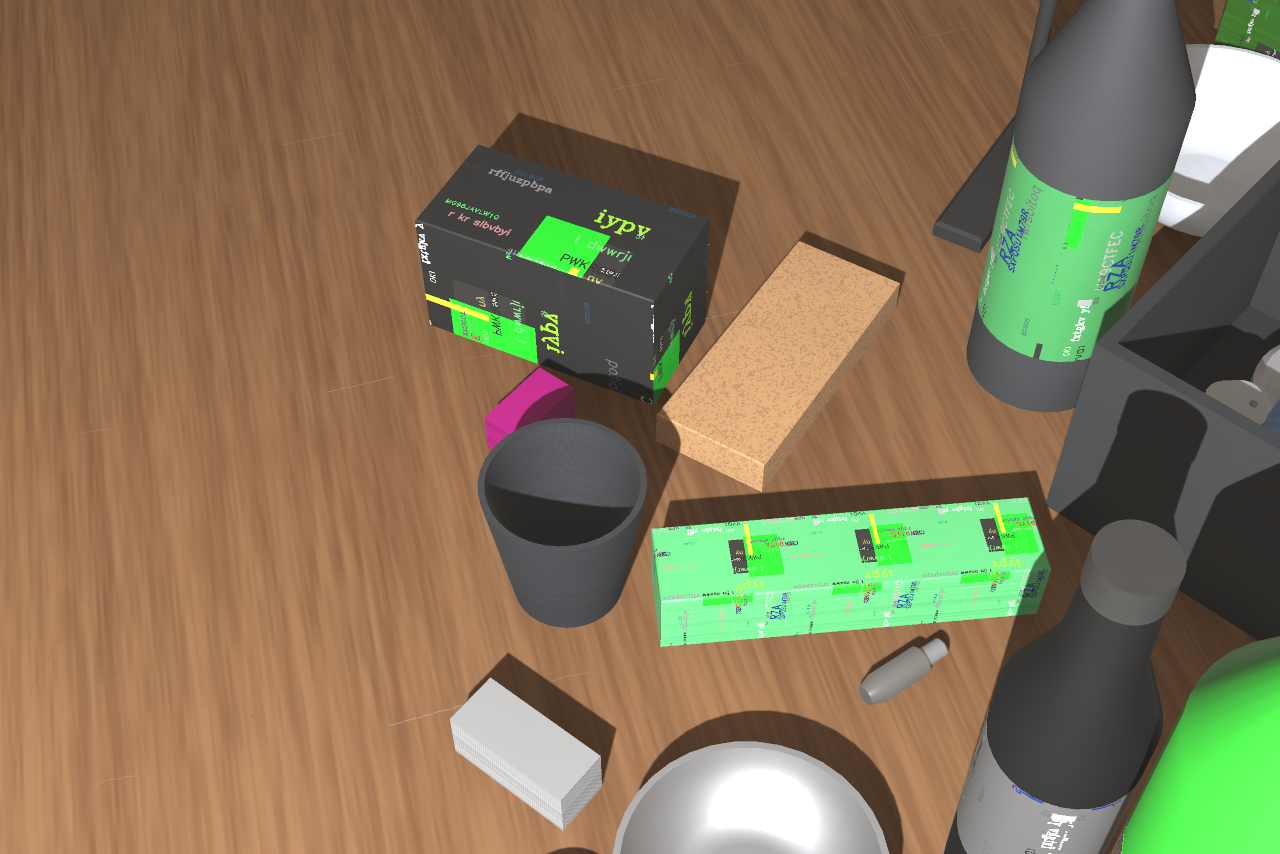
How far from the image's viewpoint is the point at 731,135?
101.0cm

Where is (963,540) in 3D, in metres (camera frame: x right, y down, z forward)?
(0.152, 0.053, 0.764)

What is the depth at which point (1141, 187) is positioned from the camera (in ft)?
2.452

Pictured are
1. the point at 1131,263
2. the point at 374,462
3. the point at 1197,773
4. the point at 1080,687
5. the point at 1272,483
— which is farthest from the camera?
the point at 374,462

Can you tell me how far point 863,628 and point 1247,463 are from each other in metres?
0.189

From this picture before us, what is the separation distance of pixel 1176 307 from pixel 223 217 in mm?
539

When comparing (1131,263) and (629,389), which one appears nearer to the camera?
(1131,263)

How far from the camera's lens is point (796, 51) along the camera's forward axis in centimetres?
106.4

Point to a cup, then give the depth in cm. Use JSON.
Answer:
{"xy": [564, 507], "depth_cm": 79.5}

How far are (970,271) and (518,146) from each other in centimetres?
28.6

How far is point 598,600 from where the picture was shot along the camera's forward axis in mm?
763

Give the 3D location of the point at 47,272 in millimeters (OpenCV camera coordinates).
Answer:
(-340, -89, 934)

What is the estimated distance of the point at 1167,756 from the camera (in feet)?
1.623

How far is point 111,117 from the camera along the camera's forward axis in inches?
40.26

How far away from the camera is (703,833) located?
2.313 feet

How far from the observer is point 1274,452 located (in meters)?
0.697

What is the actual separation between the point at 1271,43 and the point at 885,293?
303 millimetres

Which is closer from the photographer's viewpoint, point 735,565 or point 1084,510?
point 735,565
